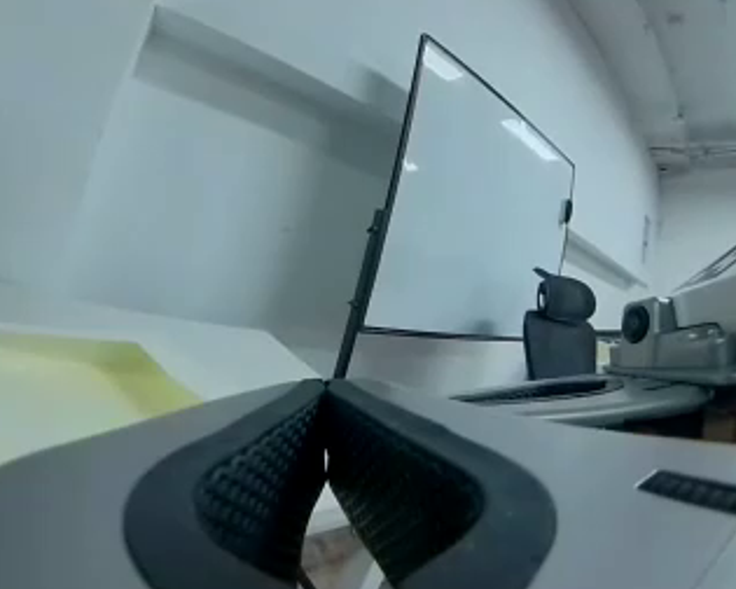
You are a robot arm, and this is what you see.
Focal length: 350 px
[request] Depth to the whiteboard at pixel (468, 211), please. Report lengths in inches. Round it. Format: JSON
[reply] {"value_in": 45}
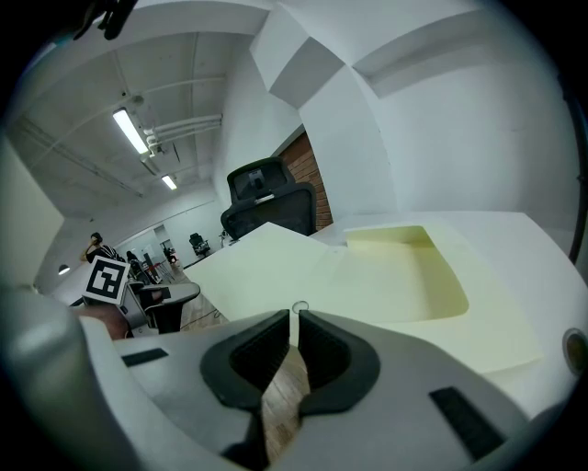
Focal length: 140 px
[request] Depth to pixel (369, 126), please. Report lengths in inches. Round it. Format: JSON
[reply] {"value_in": 18}
